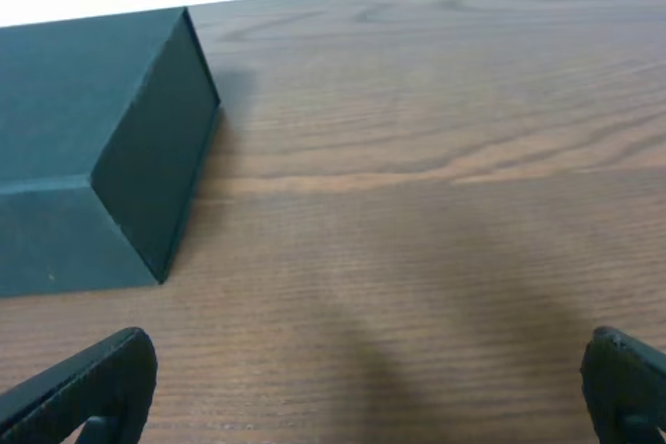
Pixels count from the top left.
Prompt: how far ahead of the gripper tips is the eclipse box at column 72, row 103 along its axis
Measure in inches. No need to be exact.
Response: about 7 inches

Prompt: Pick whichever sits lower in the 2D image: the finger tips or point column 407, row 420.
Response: point column 407, row 420

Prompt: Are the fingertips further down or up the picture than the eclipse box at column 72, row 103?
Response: down

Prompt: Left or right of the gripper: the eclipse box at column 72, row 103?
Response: left

